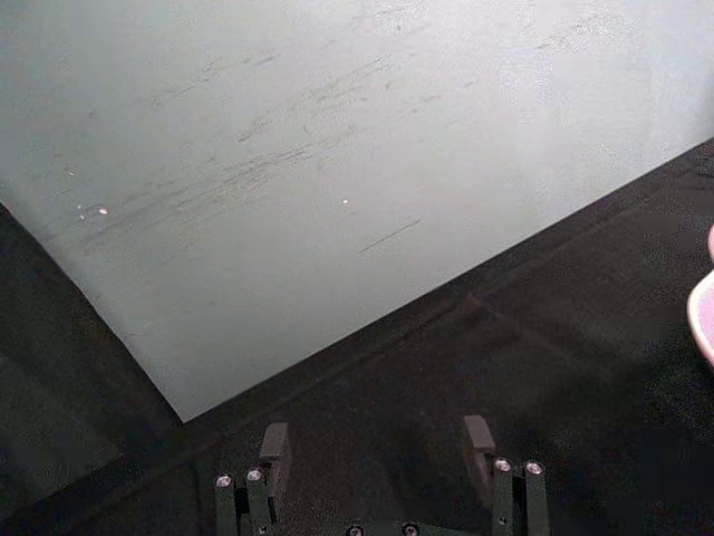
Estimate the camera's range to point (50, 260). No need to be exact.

58 centimeters

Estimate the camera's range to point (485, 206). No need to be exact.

82 centimeters

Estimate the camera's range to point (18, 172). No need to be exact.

56 centimeters

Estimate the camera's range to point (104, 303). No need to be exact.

65 centimeters

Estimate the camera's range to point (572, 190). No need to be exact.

88 centimeters

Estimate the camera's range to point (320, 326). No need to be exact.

77 centimeters

